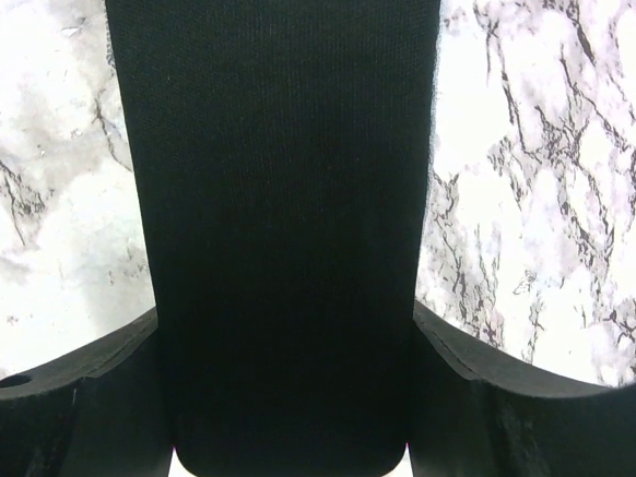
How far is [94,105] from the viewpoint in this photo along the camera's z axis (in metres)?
0.131

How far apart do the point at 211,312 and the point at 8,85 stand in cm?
9.7

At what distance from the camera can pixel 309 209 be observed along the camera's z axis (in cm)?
9.3

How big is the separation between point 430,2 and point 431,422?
88 millimetres

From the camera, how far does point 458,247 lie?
157 mm

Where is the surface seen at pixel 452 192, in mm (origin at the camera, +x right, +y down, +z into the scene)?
(47, -16, 150)

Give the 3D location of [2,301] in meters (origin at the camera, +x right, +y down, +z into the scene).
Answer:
(-0.113, 0.023, 0.149)

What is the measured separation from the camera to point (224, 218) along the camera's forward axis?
0.305ft

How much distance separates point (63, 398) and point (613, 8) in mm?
178

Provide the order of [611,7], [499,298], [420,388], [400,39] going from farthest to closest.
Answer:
1. [499,298]
2. [611,7]
3. [420,388]
4. [400,39]

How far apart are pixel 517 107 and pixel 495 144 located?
0.013 m

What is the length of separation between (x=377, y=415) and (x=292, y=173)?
0.067m

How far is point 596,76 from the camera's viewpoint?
0.464 feet

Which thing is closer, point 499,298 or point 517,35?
point 517,35

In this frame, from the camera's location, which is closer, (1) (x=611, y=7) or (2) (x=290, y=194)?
(2) (x=290, y=194)

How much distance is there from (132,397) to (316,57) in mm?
80

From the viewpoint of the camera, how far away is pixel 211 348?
0.338 feet

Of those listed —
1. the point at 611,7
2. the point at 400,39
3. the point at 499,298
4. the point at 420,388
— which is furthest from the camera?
the point at 499,298

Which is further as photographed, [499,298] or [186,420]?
[499,298]

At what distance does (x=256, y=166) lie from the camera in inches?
3.53

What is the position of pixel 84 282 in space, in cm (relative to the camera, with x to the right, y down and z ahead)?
(-8.3, 1.5, 15.0)

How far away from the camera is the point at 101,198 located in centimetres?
14.0

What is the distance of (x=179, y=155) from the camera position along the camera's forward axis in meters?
0.089
